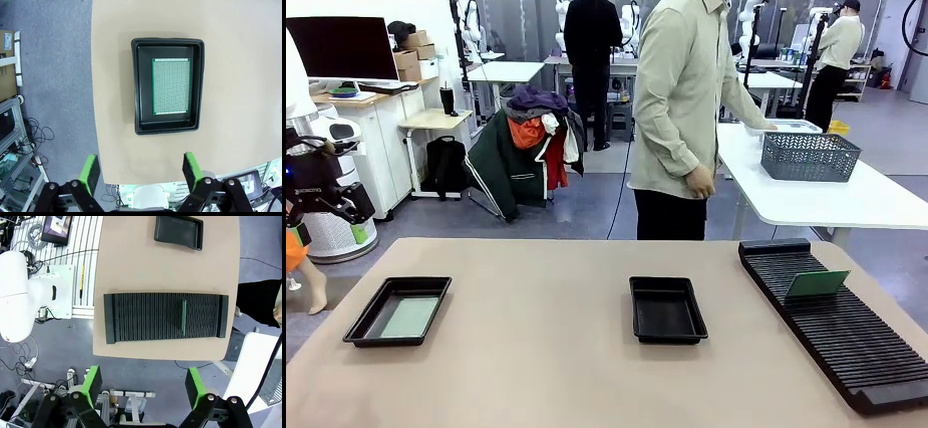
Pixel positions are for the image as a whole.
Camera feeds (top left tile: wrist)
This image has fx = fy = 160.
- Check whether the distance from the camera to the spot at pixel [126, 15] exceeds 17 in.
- no
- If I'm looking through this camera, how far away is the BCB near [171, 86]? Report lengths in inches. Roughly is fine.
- approximately 13 in
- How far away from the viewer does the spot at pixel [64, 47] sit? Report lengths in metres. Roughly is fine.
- approximately 1.05 m
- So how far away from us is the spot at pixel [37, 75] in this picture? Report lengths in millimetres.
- approximately 1103 mm
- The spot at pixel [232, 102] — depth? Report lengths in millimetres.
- approximately 349 mm
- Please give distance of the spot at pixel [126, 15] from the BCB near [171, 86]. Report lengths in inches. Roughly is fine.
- approximately 7 in
